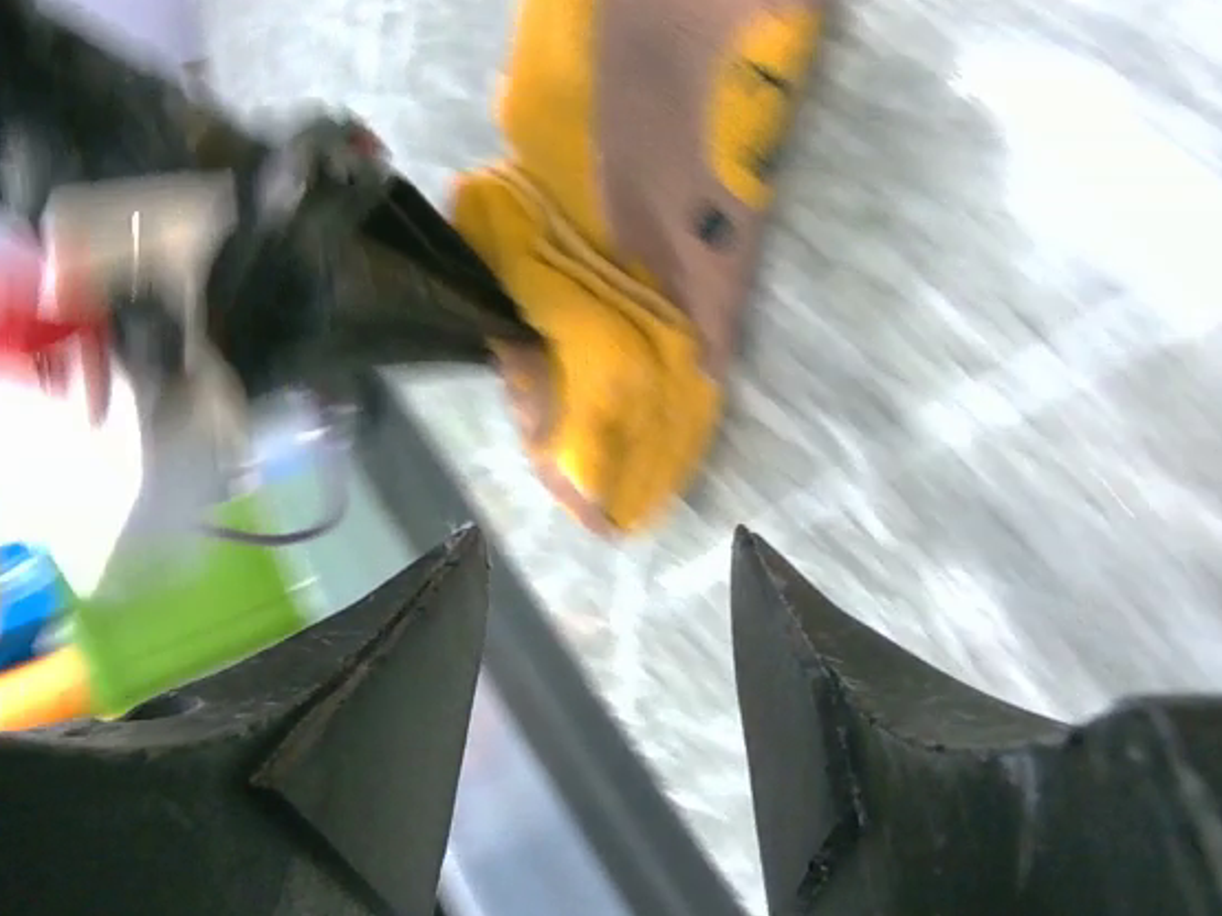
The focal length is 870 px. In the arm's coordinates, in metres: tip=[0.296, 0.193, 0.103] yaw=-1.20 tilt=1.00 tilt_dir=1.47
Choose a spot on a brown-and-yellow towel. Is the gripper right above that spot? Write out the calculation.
Brown-and-yellow towel: pixel (666, 31)
Where the gripper would land: (945, 414)
Error right in the picture ≈ -0.093 m
Error up in the picture ≈ 0.076 m
Picture right, in the arm's axes = (cos(yaw), sin(yaw)) = (cos(-1.20), sin(-1.20)) = (0.362, -0.932)
Picture up, in the arm's axes = (-sin(yaw), cos(yaw)) = (0.932, 0.362)
Move = error right · picture right + error up · picture up = -0.093 · (0.362, -0.932) + 0.076 · (0.932, 0.362) = (0.037, 0.114) m
Goal = tip + move = (0.296, 0.193) + (0.037, 0.114) = (0.333, 0.307) m
Distance to move = √(0.037² + 0.114²) = 0.120 m
Lined up (within 0.02 m)? 0.120 ≥ 0.02, so no
